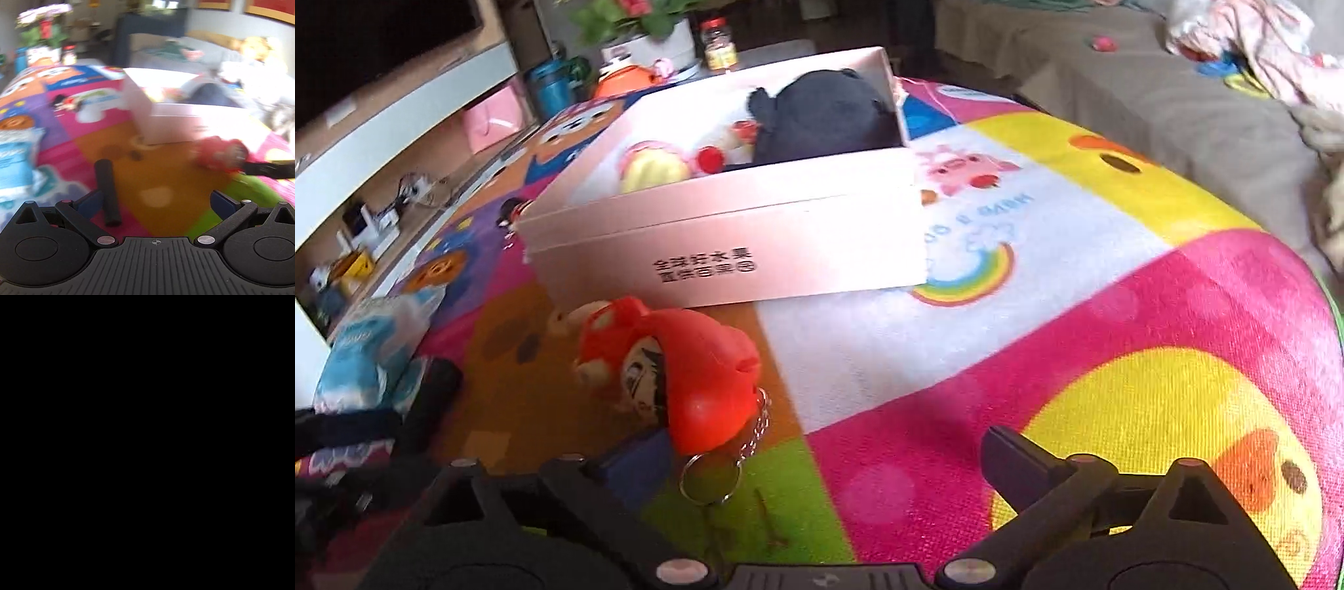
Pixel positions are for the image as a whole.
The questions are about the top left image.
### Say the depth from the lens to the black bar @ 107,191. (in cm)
15.9

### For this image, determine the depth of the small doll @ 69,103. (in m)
0.282

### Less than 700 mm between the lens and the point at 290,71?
No.

